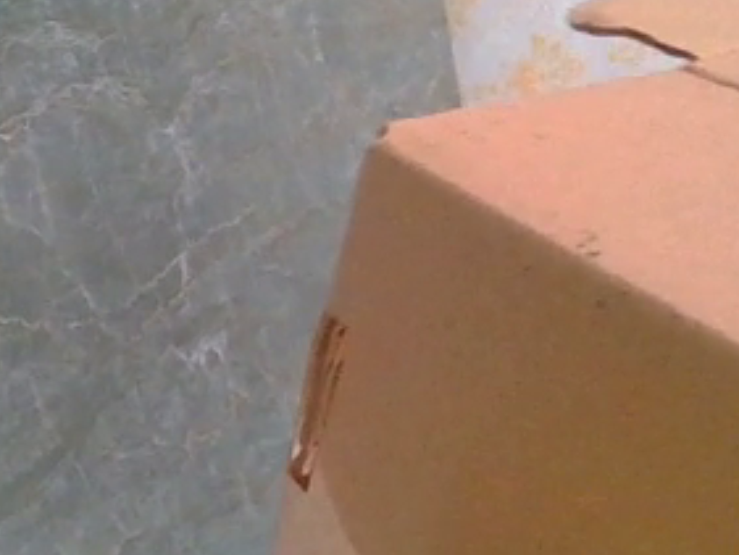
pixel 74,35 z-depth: 29.8 centimeters
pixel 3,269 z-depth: 25.4 centimeters
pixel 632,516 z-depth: 8.2 centimeters
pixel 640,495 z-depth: 8.1 centimeters
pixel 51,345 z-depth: 26.6 centimeters
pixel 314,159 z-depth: 44.6 centimeters
